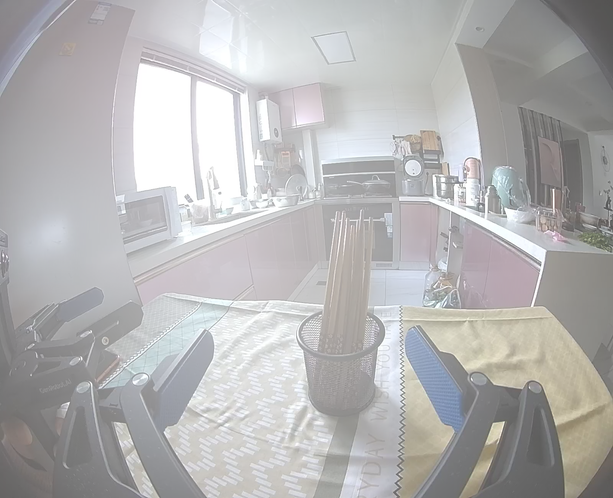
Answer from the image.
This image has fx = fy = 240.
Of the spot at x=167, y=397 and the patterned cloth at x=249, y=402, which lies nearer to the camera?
The spot at x=167, y=397.
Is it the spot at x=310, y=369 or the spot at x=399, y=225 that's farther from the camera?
The spot at x=399, y=225.
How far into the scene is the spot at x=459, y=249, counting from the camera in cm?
150.6 cm.
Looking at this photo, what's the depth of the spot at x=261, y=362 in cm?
32.6 cm.
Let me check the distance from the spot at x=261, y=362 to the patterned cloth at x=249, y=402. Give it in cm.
7.9 cm.
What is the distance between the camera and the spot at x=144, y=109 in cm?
107.7 cm.
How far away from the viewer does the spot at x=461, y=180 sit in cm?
160.0 cm.
